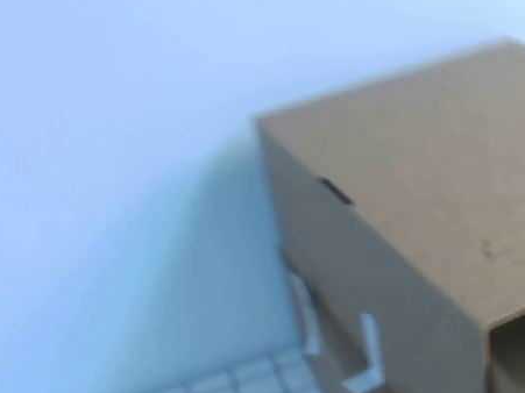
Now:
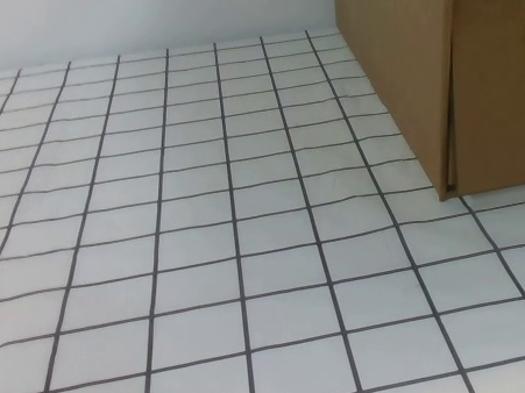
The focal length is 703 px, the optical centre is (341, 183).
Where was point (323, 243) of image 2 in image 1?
out of view
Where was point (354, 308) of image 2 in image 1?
out of view
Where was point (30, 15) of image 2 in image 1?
out of view
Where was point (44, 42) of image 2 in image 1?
out of view
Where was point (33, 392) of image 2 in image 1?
out of view
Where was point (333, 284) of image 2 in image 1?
out of view
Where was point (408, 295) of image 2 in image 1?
out of view
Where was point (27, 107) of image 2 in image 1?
out of view
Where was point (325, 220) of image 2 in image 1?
out of view
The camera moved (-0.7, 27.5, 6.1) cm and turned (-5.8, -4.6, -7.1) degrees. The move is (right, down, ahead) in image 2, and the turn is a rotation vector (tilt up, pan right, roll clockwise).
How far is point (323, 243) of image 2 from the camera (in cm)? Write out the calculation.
Match in image 1: out of view, so can't triangulate
Depth ≈ 34.8 cm
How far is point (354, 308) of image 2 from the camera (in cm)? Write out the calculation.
Match in image 1: out of view, so can't triangulate
Depth ≈ 30.7 cm
